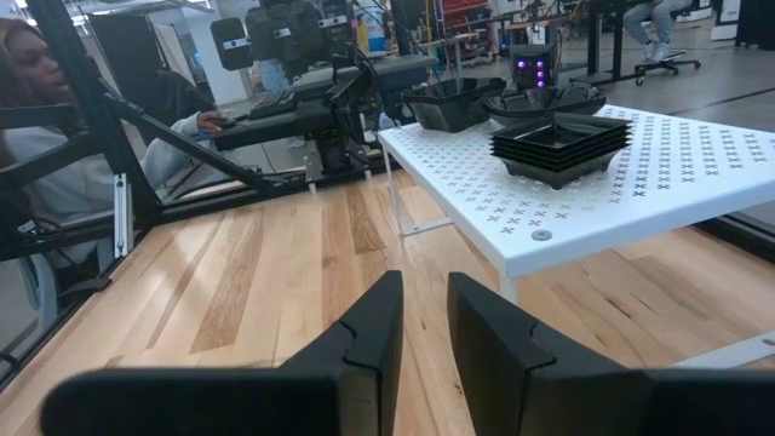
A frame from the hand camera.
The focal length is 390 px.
1. What lateral offset separates the white perforated metal rack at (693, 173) from the gripper's fingertips? Use meters.
Right 0.168 m.
2. What's the remaining forward stroke to the white perforated metal rack? Use meters.
0.127 m.
